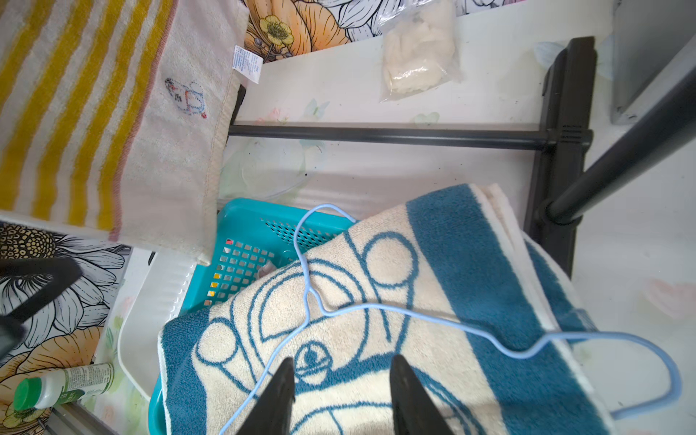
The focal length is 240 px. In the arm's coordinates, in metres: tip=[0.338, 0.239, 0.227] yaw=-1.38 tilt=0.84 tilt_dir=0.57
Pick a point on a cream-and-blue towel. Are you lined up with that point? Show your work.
Cream-and-blue towel: at (443, 256)
Going straight down, the gripper lands at: (396, 337)
Offset right in the image ≈ 0.041 m
Offset up in the image ≈ 0.053 m
Image right, in the arm's axes = (cos(yaw), sin(yaw)) = (cos(-1.38), sin(-1.38)) = (0.190, -0.982)
Image up, in the arm's axes = (-sin(yaw), cos(yaw)) = (0.982, 0.190)
Move = offset right × image right + offset up × image up = 0.041 × (0.190, -0.982) + 0.053 × (0.982, 0.190) = (0.060, -0.030) m
Goal = tip + move = (0.338, 0.239) + (0.060, -0.030) = (0.398, 0.209) m
Length of the move = √(0.060² + (-0.030)²) = 0.067 m
Lined up (within 0.02 m)? 0.067 ≥ 0.02, so no
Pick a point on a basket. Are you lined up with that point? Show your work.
Basket: at (255, 224)
Going straight down, the gripper lands at: (396, 337)
Offset right in the image ≈ -0.185 m
Offset up in the image ≈ 0.117 m
Image right, in the arm's axes = (cos(yaw), sin(yaw)) = (cos(-1.38), sin(-1.38)) = (0.190, -0.982)
Image up, in the arm's axes = (-sin(yaw), cos(yaw)) = (0.982, 0.190)
Move = offset right × image right + offset up × image up = -0.185 × (0.190, -0.982) + 0.117 × (0.982, 0.190) = (0.080, 0.204) m
Goal = tip + move = (0.338, 0.239) + (0.080, 0.204) = (0.418, 0.443) m
Length of the move = √(0.080² + 0.204²) = 0.219 m
Lined up (within 0.02 m)? 0.219 ≥ 0.02, so no
